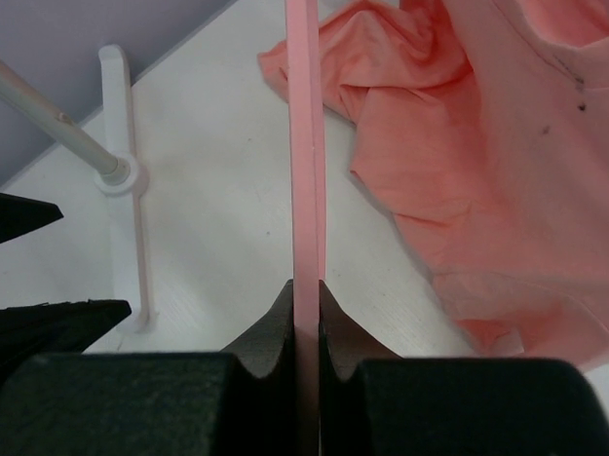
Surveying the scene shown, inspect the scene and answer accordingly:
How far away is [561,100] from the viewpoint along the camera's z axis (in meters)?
0.21

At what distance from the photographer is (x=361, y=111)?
1.447 ft

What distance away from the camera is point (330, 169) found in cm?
46.0

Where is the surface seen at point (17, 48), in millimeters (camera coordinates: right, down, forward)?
(-327, -204, 439)

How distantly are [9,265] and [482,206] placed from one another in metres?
0.55

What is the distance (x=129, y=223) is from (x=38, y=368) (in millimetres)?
448

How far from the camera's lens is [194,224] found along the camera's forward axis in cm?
45.8

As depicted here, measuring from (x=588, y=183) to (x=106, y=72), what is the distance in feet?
1.76

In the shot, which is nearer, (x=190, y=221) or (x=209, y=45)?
(x=190, y=221)

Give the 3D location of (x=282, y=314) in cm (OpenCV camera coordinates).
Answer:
(-0.6, 2.4, 10.4)

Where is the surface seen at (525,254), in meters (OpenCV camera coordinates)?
(0.147, 0.018, 0.250)

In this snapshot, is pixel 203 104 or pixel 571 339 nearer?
pixel 571 339

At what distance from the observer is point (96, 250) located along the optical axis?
1.509 ft

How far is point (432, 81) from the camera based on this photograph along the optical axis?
43.5 cm

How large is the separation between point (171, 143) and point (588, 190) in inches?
17.39

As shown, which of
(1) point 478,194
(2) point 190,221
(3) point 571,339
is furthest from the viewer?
(2) point 190,221

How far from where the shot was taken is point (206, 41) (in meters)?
0.53

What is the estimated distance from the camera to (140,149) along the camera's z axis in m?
0.49

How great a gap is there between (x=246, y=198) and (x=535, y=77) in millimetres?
317

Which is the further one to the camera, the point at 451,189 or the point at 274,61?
the point at 274,61

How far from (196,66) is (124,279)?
0.966 feet

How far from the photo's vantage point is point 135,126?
503 mm

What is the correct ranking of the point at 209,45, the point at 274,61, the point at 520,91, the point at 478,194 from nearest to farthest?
the point at 520,91 → the point at 478,194 → the point at 274,61 → the point at 209,45
